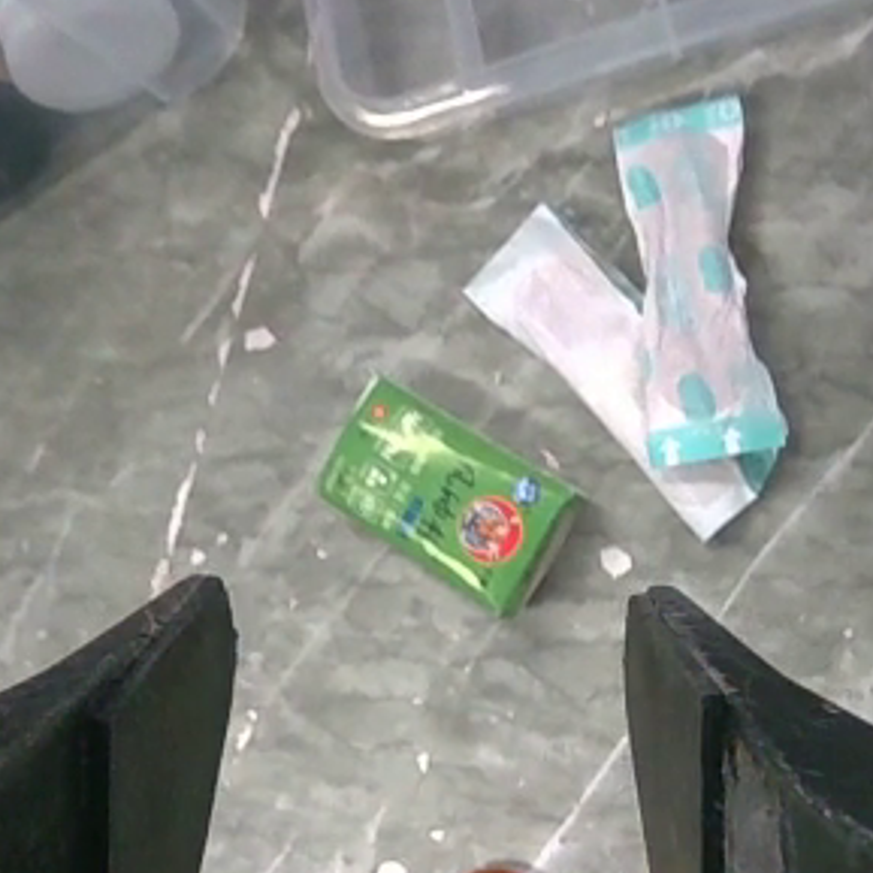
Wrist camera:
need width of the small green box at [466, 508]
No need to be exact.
3 cm
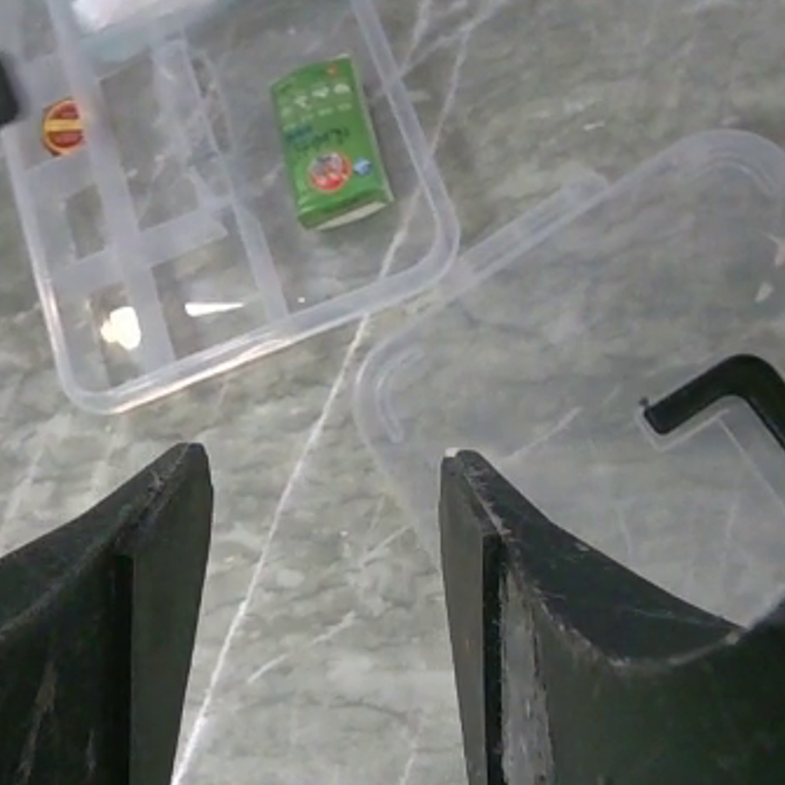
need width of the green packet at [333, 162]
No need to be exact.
3 cm
